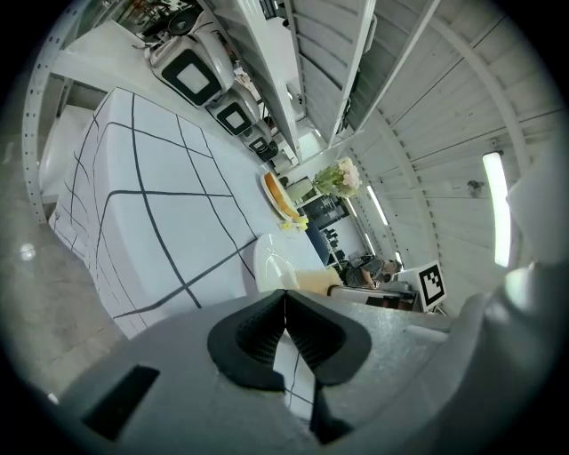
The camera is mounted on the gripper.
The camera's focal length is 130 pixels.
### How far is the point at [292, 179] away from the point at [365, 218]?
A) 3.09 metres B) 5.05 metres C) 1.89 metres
A

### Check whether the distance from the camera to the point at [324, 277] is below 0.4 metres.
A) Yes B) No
A

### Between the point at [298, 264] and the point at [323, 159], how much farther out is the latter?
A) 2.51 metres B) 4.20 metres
B

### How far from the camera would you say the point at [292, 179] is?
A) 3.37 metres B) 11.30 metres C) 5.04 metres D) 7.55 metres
C

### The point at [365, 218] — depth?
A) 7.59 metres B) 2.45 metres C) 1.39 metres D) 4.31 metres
D

